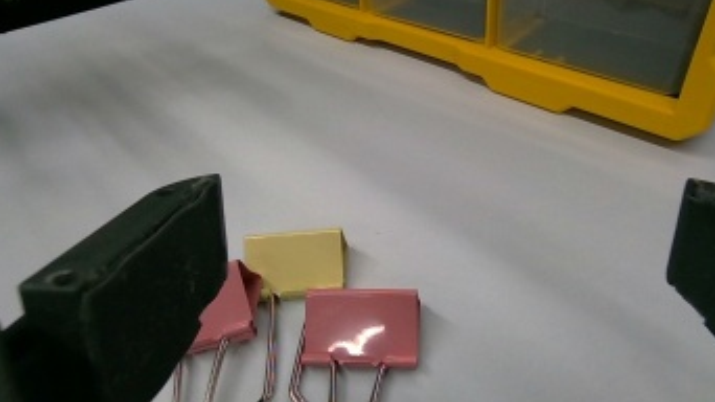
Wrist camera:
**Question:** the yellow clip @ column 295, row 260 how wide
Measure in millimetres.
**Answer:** 27 millimetres

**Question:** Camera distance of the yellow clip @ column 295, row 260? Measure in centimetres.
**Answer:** 18.8 centimetres

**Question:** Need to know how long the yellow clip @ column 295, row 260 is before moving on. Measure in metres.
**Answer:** 0.041 metres

